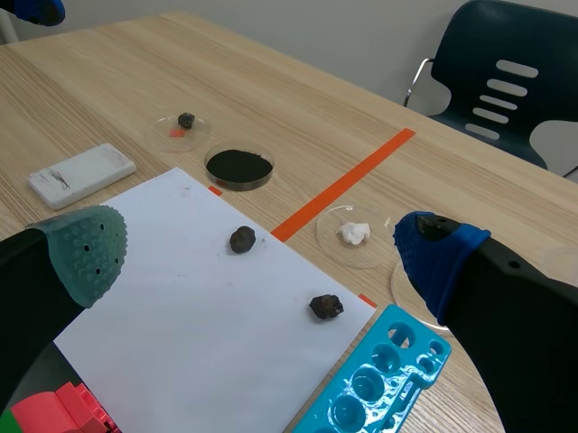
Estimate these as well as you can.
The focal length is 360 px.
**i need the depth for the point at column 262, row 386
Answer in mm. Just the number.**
282

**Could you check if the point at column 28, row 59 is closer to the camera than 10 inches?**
No.

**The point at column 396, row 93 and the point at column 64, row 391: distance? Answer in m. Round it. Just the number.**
1.27

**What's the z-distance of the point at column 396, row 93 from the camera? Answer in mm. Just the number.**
1249

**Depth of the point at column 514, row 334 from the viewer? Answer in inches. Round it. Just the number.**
3

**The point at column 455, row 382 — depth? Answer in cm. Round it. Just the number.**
30

